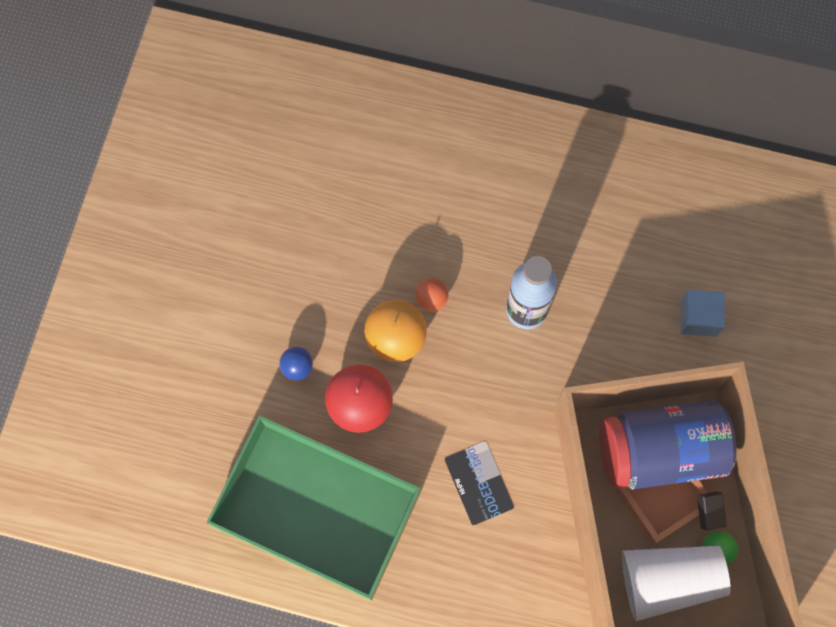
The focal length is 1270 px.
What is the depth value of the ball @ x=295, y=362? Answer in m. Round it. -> Around 1.5 metres
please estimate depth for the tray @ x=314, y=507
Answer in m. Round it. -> Around 1.5 metres
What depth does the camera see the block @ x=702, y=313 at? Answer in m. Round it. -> Around 1.5 metres
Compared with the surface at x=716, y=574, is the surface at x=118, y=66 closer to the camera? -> No
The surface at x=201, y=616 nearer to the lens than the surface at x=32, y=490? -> No
